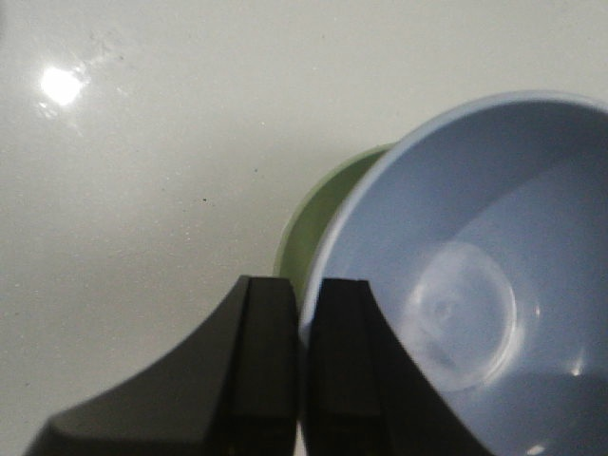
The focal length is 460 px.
**Question:** What distance separates pixel (464, 237) from the camera? Answer in centimetres.
**Answer:** 16.2

**Question:** how far pixel (464, 237) from pixel (562, 63)
Answer in centimetres.
**Answer:** 17.7

**Question:** what's the real distance pixel (523, 237) to pixel (484, 151)
Answer in centimetres.
**Answer:** 4.0

